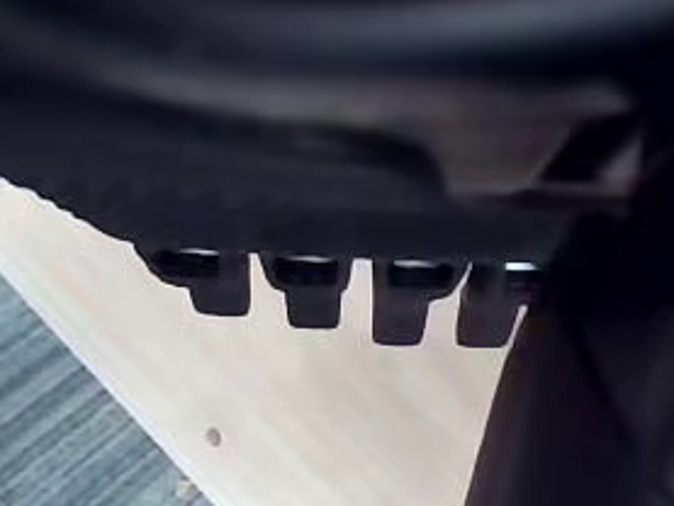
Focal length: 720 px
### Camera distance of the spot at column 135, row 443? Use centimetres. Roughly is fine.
About 59 centimetres

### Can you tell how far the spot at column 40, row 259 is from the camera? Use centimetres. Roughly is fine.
About 56 centimetres

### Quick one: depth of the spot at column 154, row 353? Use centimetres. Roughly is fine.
About 56 centimetres

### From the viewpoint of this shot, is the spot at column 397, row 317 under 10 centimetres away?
No

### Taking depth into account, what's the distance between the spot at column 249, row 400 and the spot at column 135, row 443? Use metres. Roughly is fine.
About 0.11 metres

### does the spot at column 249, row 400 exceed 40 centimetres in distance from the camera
Yes

